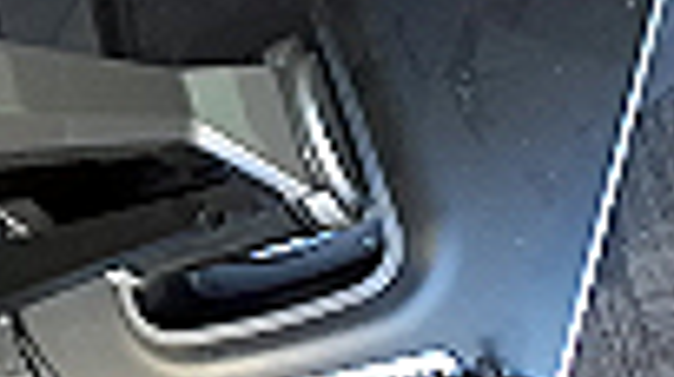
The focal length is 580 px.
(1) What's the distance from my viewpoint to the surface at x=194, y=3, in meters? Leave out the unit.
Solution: 0.473
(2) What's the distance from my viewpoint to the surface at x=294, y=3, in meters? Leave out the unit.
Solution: 0.443
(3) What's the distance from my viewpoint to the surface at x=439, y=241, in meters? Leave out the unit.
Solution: 0.386
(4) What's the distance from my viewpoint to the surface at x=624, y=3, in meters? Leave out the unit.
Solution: 0.354
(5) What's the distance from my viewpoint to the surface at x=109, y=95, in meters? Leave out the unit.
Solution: 0.195
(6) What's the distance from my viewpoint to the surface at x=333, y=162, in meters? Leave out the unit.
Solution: 0.330
